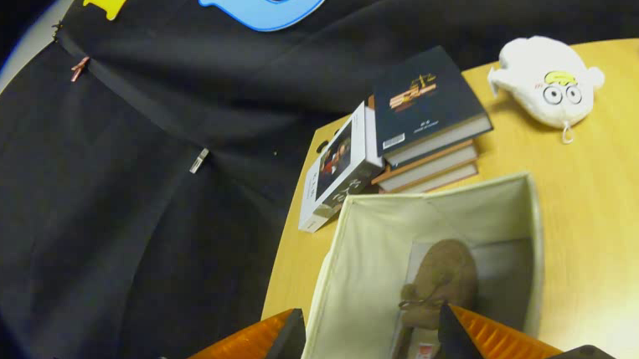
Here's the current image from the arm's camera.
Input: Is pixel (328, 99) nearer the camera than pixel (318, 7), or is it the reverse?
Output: Pixel (318, 7).
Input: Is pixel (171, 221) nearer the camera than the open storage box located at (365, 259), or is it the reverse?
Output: The open storage box located at (365, 259).
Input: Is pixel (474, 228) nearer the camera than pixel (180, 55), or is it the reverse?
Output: Pixel (474, 228).
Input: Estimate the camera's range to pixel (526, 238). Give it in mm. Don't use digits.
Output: Two hundred sixty millimetres.
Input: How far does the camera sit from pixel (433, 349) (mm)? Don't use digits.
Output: Two hundred fifty-seven millimetres.
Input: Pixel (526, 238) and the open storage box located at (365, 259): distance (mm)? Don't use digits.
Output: Two hundred five millimetres.
